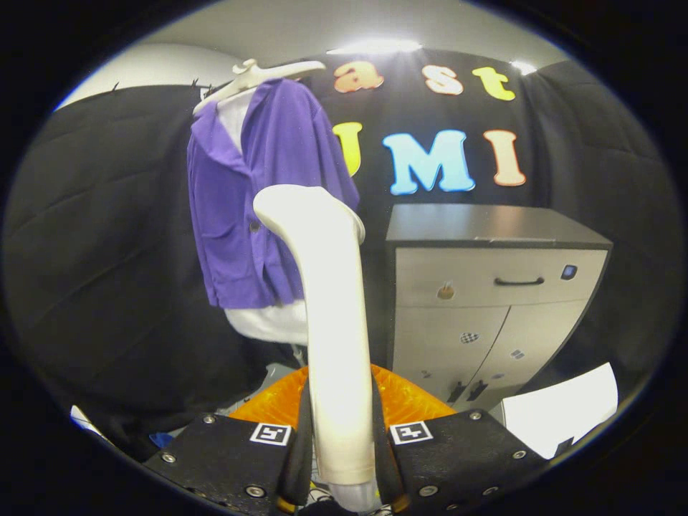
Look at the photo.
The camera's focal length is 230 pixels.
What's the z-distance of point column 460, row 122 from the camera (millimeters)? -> 756mm.
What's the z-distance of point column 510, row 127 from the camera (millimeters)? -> 677mm.
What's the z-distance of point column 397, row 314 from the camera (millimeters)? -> 469mm.
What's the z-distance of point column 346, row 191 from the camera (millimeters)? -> 473mm.
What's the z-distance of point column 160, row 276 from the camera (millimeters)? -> 821mm.
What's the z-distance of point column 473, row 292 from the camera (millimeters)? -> 396mm.
